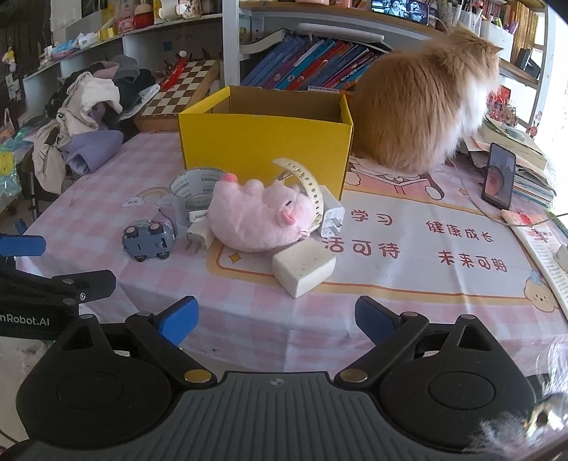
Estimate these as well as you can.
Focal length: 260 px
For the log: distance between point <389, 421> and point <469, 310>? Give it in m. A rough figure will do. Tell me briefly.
Just about 0.29 m.
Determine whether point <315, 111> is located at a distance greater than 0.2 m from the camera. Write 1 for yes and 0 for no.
1
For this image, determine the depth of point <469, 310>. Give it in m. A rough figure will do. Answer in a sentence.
Its depth is about 0.24 m.
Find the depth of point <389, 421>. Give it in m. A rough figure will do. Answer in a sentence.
That's 0.04 m.
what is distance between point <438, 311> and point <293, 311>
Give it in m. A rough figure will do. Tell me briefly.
Best guess: 0.16 m.
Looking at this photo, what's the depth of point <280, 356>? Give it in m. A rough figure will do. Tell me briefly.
About 0.27 m from the camera.
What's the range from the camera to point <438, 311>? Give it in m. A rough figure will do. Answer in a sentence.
It's roughly 0.24 m from the lens.
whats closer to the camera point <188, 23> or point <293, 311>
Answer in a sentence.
The closer one is point <293, 311>.
